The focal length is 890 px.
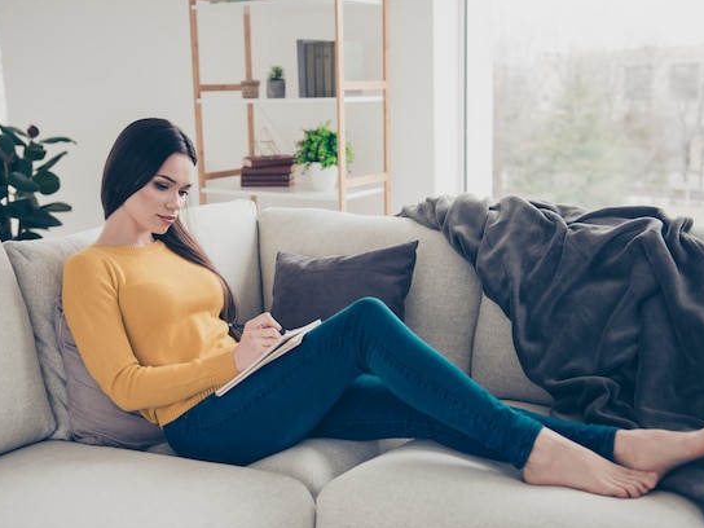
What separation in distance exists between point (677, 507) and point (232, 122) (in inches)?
121

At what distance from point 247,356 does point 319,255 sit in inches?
28.1

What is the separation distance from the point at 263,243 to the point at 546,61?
1588 millimetres

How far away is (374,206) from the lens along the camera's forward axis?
12.7ft

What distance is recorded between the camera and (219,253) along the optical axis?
253cm

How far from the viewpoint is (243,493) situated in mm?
1719

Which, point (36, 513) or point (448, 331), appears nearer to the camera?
point (36, 513)

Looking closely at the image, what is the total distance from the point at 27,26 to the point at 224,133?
3.81 ft

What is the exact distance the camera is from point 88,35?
14.4ft

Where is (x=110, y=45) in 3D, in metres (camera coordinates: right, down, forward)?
(-1.19, -1.07, 4.35)

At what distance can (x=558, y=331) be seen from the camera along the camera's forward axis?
7.03 feet

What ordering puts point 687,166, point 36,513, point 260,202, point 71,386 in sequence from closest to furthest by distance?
point 36,513 → point 71,386 → point 687,166 → point 260,202

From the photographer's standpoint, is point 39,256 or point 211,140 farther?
point 211,140

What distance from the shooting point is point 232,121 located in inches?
167

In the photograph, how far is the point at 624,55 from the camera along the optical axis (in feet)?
11.3

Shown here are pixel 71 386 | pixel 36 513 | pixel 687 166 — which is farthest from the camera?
pixel 687 166

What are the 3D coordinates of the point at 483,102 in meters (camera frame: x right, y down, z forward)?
(0.56, -0.69, 3.80)

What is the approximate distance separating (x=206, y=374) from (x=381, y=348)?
1.26ft

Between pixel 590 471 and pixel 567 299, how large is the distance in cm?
57

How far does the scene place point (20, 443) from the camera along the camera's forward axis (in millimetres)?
1957

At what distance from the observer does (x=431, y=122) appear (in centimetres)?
365

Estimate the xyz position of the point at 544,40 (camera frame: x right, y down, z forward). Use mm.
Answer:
(776, -902, 3601)

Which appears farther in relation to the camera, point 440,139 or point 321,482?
point 440,139
